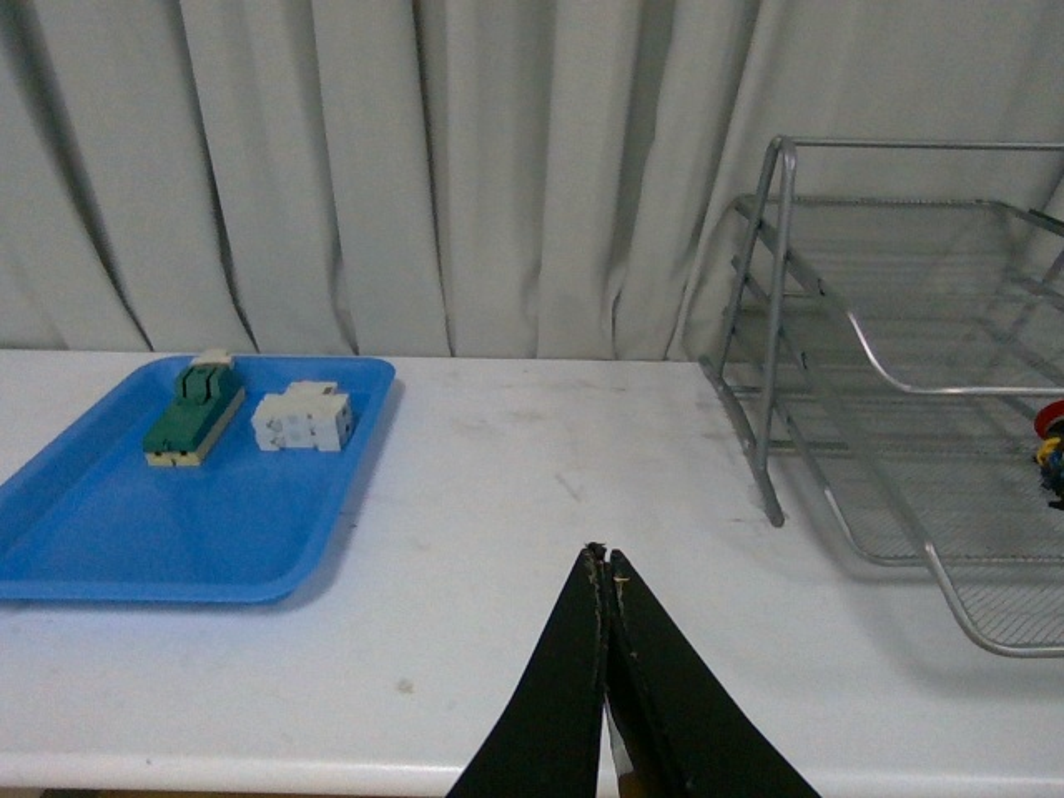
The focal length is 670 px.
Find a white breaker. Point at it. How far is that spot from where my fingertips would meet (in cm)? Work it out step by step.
Where the fingertips would meet: pixel (589, 548), depth ≈ 10.2 cm
White breaker: pixel (301, 416), depth ≈ 57.7 cm
Forward = object depth − fingertip depth = 57.7 − 10.2 = 47.5 cm
Right of the fingertips ≈ -20.9 cm
Down from the fingertips ≈ -1.5 cm
Distance = √(forward² + right² + down²) = √(47.5² + (-20.9)² + (-1.5)²) = 51.9 cm
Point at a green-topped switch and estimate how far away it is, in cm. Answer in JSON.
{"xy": [195, 409], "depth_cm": 59.4}
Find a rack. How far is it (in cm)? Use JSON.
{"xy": [865, 349], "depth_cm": 39.4}
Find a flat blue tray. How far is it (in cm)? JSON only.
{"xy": [100, 532], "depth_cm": 50.1}
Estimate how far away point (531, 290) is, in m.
0.70
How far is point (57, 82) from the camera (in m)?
0.58
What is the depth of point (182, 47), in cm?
56.0
